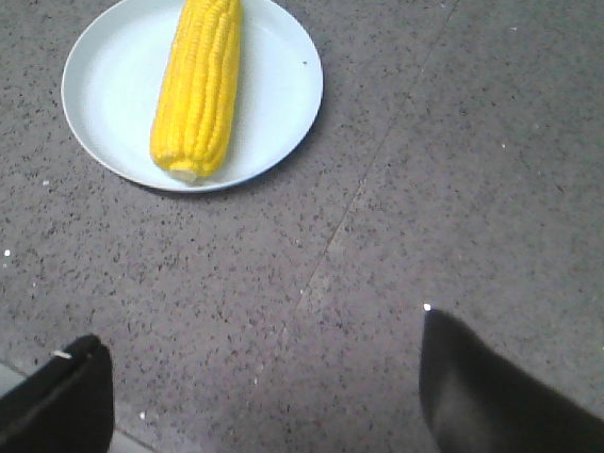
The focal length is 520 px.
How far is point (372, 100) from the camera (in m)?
0.40
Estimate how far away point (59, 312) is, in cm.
32.7
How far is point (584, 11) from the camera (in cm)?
43.8
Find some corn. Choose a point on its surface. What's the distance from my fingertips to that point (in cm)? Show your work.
Where the fingertips would meet: at (273, 370), depth ≈ 11.7 cm
Corn: at (197, 79), depth ≈ 34.5 cm
Ahead = object depth - fingertip depth = 34.5 - 11.7 = 22.8 cm
Right of the fingertips ≈ -4.4 cm
Down from the fingertips ≈ -12.8 cm
Distance = √(ahead² + right² + down²) = √(22.8² + (-4.4)² + (-12.8)²) = 26.5 cm
